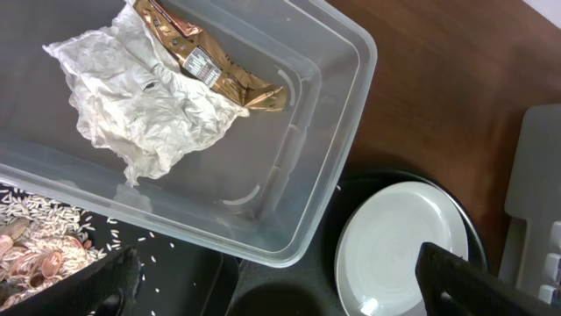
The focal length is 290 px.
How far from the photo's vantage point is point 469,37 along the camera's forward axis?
0.393m

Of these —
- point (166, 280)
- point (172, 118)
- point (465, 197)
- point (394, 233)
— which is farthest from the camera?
point (465, 197)

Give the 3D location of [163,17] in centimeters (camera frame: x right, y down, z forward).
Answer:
(-9.7, -11.7, 23.3)

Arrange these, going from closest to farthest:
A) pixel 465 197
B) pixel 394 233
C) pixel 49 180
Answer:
pixel 49 180 → pixel 394 233 → pixel 465 197

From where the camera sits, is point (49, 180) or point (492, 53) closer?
point (49, 180)

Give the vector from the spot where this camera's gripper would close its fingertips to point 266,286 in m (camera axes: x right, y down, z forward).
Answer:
(-0.014, 0.100, 0.203)

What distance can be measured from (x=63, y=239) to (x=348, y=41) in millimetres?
282

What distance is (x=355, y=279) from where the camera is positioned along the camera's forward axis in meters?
0.330

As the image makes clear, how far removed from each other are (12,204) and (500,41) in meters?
0.606

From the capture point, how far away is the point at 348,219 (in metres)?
0.311

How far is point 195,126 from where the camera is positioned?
0.837 ft

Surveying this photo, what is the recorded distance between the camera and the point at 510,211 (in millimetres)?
402

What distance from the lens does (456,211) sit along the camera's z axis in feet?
1.154

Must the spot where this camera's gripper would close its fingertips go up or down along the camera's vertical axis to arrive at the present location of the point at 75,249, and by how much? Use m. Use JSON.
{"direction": "down", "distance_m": 0.042}

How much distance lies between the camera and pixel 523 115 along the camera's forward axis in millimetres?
430

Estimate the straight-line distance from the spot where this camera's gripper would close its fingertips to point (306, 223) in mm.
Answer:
112

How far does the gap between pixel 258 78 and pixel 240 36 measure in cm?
5.2

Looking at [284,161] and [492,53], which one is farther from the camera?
[492,53]

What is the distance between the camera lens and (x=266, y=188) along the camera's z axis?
0.970 ft

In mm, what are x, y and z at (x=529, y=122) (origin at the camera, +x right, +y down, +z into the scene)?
(369, -54, 419)

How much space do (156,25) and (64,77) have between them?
9.1 centimetres

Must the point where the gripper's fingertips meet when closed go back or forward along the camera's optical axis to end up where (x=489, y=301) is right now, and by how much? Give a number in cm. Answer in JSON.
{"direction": "back", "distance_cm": 3.1}

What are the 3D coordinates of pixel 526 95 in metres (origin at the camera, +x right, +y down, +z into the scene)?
(0.377, -0.098, 0.433)

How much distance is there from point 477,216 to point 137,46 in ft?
1.521

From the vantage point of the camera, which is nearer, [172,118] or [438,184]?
[172,118]

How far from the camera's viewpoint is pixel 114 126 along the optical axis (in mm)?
220

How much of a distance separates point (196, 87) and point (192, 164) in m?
0.072
